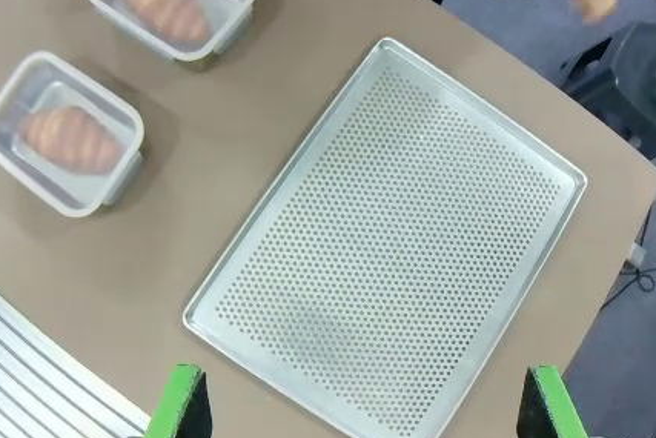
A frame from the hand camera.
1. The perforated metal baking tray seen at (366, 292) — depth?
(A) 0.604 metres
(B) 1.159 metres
A
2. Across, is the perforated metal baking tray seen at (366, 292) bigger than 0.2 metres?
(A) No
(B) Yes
B
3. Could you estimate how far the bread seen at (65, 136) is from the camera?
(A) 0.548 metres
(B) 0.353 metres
A
